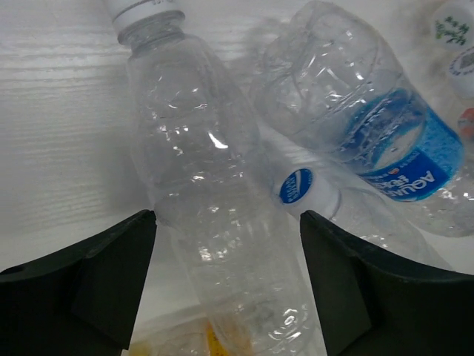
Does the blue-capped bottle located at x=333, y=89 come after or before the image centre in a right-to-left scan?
before
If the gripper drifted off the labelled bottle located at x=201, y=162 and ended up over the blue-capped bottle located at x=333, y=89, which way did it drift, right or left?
right
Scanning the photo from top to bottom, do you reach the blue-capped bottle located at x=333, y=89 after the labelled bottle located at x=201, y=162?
no
